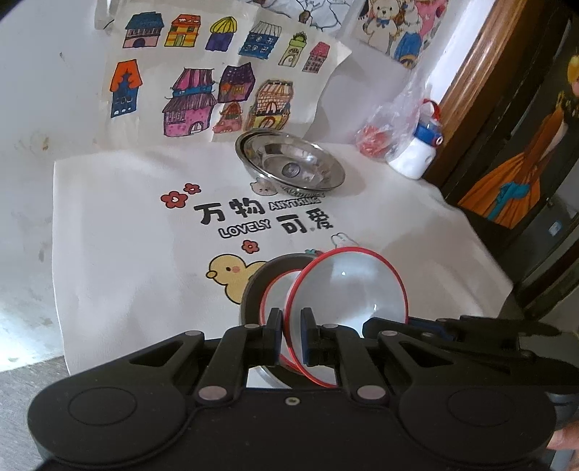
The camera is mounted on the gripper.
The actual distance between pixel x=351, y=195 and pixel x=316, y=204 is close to 0.086 m.
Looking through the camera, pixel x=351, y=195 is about 0.433 m away.
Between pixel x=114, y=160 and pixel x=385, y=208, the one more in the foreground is pixel x=114, y=160.
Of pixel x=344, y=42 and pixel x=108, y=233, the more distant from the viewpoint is pixel x=344, y=42.
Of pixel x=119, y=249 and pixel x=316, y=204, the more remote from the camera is pixel x=316, y=204.
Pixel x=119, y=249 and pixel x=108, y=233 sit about 0.026 m from each other.
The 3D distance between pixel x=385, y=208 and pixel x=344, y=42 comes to 0.311 m.
